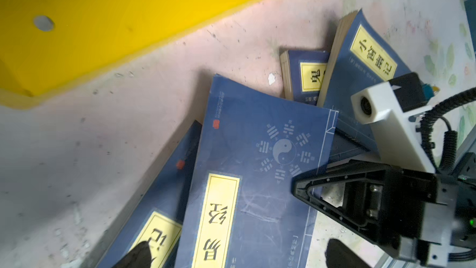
(1) Relative to my fingertips, how far to the side is the emblem-marked navy book at pixel (x=265, y=180), in m? Reply in plain English.
Solution: 0.028 m to the right to line up with the emblem-marked navy book at pixel (x=265, y=180).
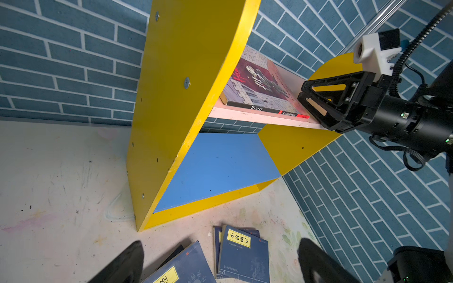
(2) Relative to my fingertips, how far to the side is the grey-and-red illustrated book at pixel (x=257, y=83), in m? Reply in plain English.
Solution: 0.055 m to the right to line up with the grey-and-red illustrated book at pixel (x=257, y=83).
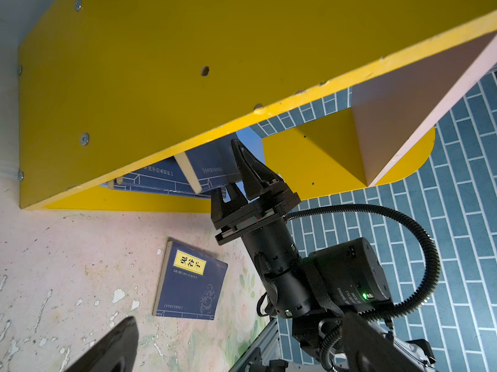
(3) Relative to my fingertips, how far to the side is the tilted navy book at pixel (x=210, y=161), in m? Reply in plain English.
Solution: 0.029 m to the left to line up with the tilted navy book at pixel (x=210, y=161).
